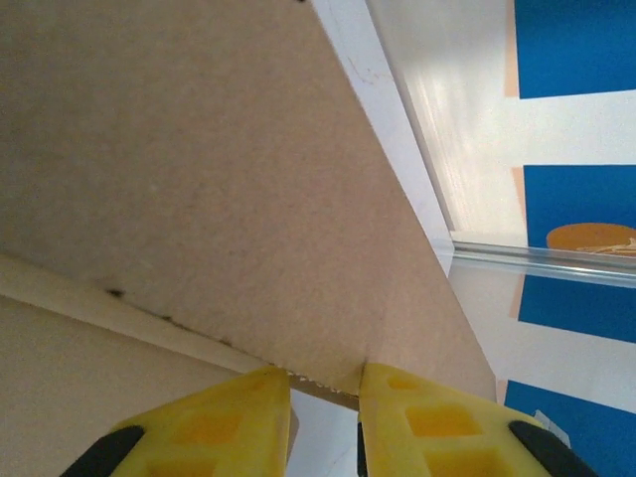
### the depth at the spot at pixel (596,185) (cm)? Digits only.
55

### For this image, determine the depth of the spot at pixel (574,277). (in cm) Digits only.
72

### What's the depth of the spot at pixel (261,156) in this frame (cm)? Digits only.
7

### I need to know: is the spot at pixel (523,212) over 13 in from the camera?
Yes

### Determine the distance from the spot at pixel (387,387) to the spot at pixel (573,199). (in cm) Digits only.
64

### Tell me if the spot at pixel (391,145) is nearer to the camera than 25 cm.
No

